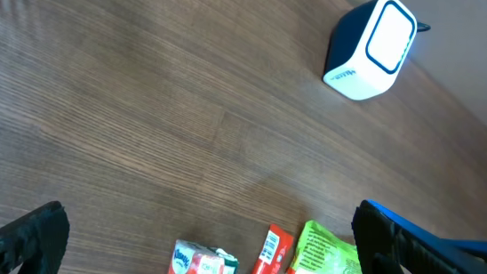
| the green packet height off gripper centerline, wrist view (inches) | 9.0 down |
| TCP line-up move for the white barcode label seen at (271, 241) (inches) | 2.7 right / 8.1 down |
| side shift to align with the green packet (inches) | 5.3 right |
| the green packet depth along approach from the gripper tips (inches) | 6.4 |
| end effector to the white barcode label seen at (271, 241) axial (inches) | 6.5 |
